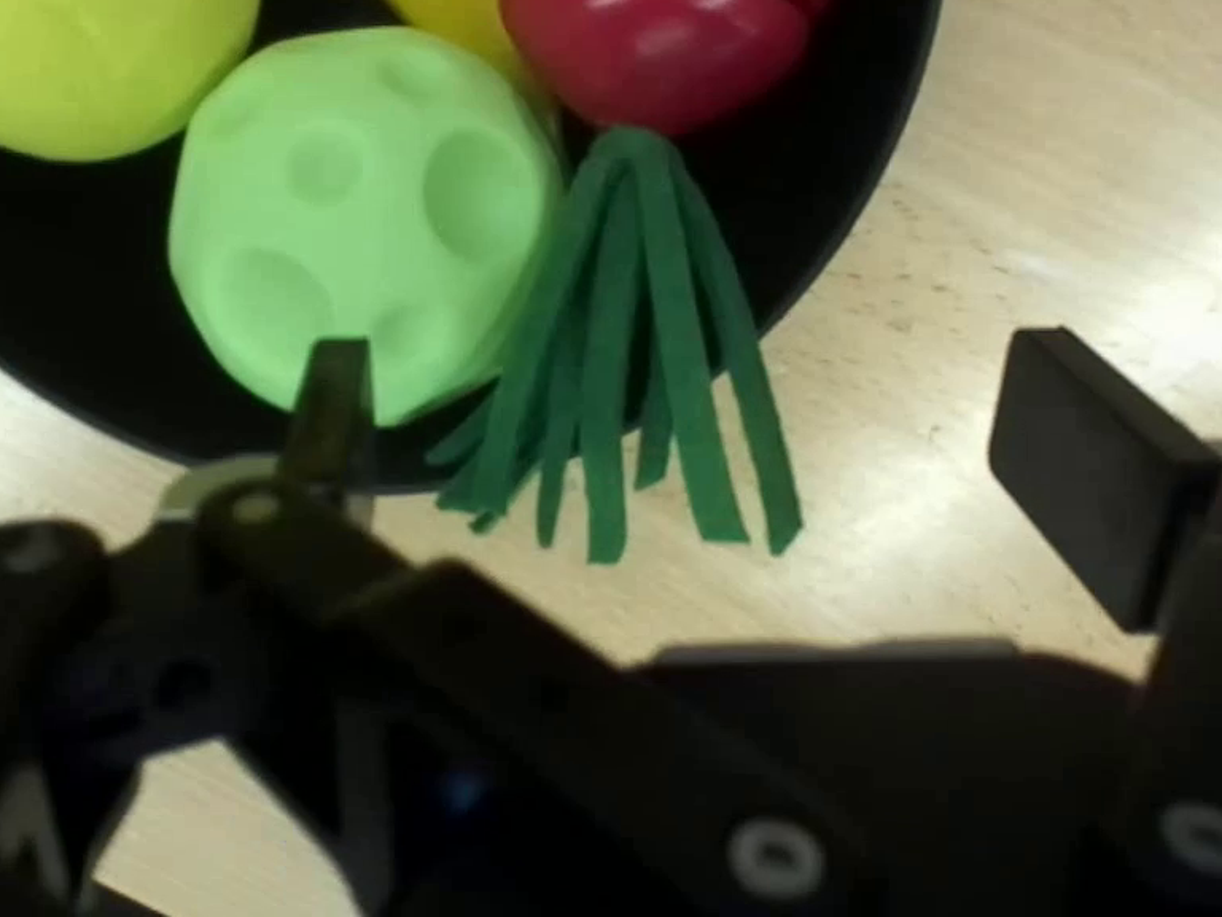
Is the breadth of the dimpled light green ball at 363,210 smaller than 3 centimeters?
No.
